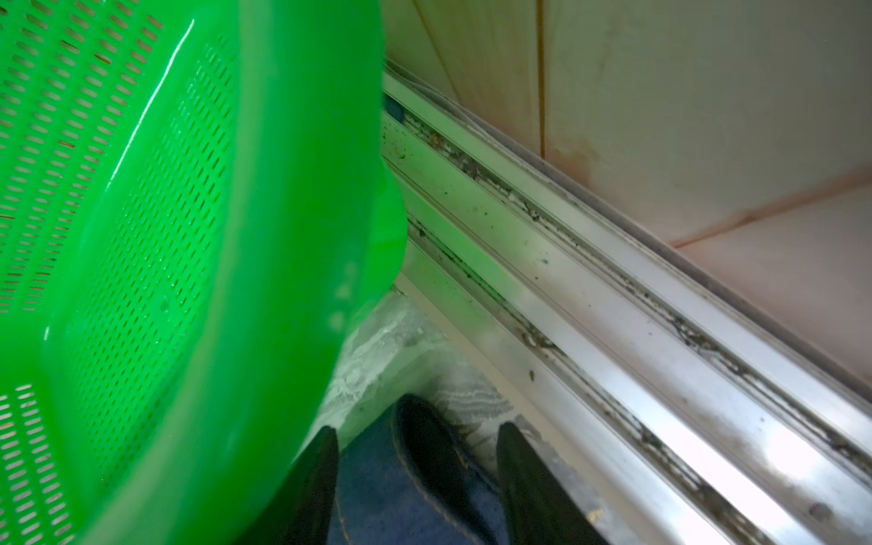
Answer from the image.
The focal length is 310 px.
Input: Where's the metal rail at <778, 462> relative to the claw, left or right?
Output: right
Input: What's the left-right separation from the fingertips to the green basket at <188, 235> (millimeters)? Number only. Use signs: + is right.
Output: -141
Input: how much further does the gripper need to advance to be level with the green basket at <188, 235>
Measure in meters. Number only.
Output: 0.110
